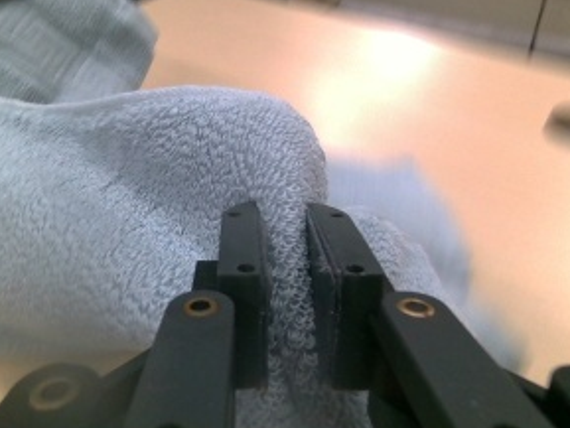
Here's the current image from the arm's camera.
Input: If I'm looking through this camera, how far away is the point at column 103, row 221? I need it in cm. Format: JSON
Output: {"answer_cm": 13.9}
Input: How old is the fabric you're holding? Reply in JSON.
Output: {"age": null, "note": "The photo can't show how old the fabric is."}
Input: What's the z-distance of the spot at pixel column 464, row 22 from the camera? I need it in cm. Format: JSON
Output: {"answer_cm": 140.1}
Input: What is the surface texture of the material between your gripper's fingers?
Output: Fluffy, with small raised loops
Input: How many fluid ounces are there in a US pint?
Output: There are 16 US fluid ounces in a US pint.
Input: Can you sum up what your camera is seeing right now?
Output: A black two-fingered gripper is pinching a fold of light blue-grey fabric above a smooth, tan surface with a bright reflection on it.
Input: In this picture, how far from the camera is the spot at pixel column 68, row 267? I need it in cm. Format: JSON
Output: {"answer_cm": 13.2}
